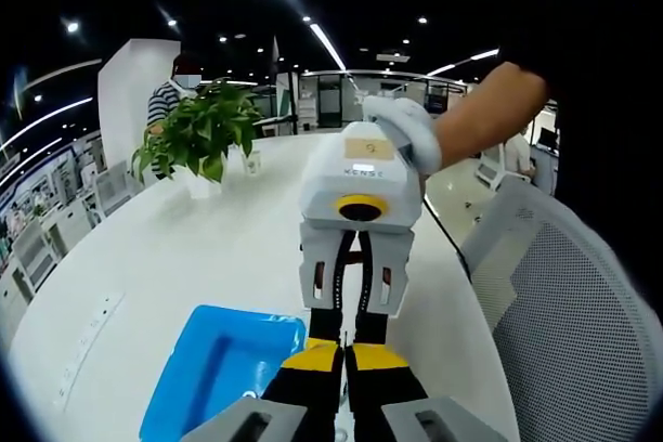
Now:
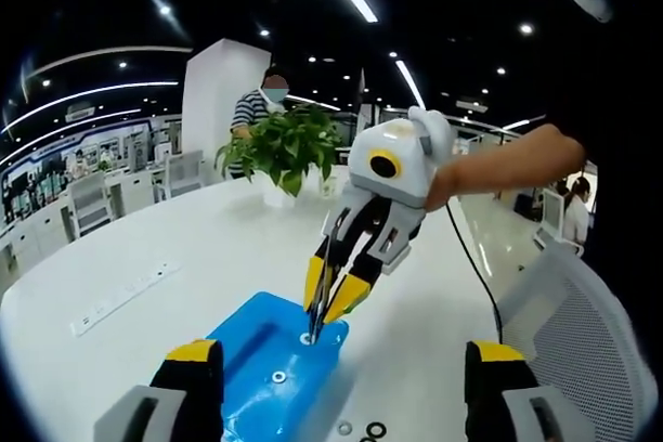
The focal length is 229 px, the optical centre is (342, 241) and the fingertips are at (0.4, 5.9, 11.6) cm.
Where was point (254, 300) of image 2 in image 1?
[195, 318]
